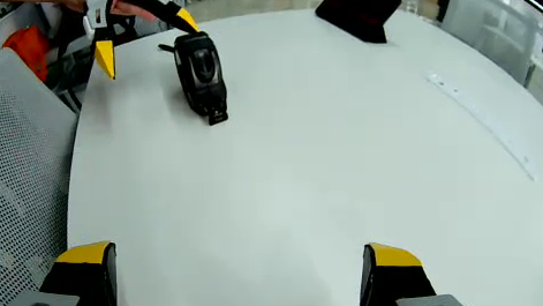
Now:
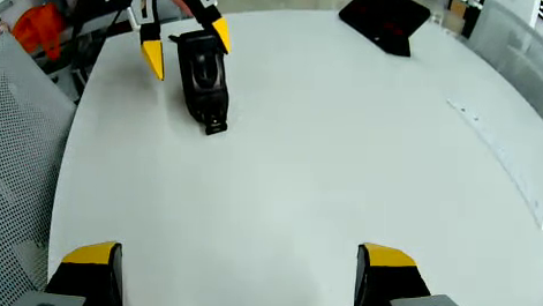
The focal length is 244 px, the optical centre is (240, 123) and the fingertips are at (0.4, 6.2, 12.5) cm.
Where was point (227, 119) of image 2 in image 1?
[227, 109]
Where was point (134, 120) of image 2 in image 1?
[135, 119]
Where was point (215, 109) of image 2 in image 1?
[214, 101]
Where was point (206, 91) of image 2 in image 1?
[206, 85]
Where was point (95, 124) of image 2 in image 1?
[99, 129]
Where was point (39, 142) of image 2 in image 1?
[46, 153]
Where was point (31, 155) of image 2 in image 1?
[39, 166]
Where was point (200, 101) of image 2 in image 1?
[200, 94]
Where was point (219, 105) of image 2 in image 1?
[218, 98]
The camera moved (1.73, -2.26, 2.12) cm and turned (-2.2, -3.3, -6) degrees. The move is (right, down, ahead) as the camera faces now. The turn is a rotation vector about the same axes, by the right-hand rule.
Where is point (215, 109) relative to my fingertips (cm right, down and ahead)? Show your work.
In image 1: (214, 101)
Lens distortion: small
With the camera's turn undone = (214, 101) rotated by (2.2, 3.3, 6) degrees = (231, 90)
Parallax in y = 90 - 109 = -19 px
Pixels from centre = 90 - 123 = -33 px
Depth = (focal length * move down - pixels from centre * move ahead) / parallax = (244 * (-2.26) - (-33) * 2.12) / (-19) = (-551.44 - (-69.96)) / (-19) = -481.48 / (-19) = 25.3 cm
Right of the camera = (x - centre x) * depth / focal length = (215 - 240) * 25.3 / 244 = -2.6 cm
Down from the camera = (y - centre y) * depth / focal length = (109 - 123) * 25.3 / 244 = -1.5 cm
From the fingertips = (right, down, depth) - fingertips = (-2.6, -1.5, 25.3) - (0.4, 6.2, 12.5) = (-3.0, -7.7, 12.8) cm
Would the fingertips close on that exact spot? no
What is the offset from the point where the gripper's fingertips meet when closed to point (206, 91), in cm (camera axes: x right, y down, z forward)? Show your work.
In image 1: (206, 85)
Lens distortion: small
With the camera's turn undone = (206, 85) rotated by (2.2, 3.3, 6) degrees = (225, 73)
Parallax in x = 225 - 206 = 19 px
Pixels from centre = 225 - 240 = -15 px
Depth = (focal length * move right - pixels from centre * move ahead) / parallax = (244 * 1.73 - (-15) * 2.12) / 19 = (422.12 - (-31.8)) / 19 = 453.92 / 19 = 23.9 cm
Right of the camera = (x - centre x) * depth / focal length = (206 - 240) * 23.9 / 244 = -3.3 cm
Down from the camera = (y - centre y) * depth / focal length = (91 - 123) * 23.9 / 244 = -3.1 cm
From the fingertips = (right, down, depth) - fingertips = (-3.3, -3.1, 23.9) - (0.4, 6.2, 12.5) = (-3.7, -9.3, 11.4) cm
Would the fingertips close on that exact spot? no
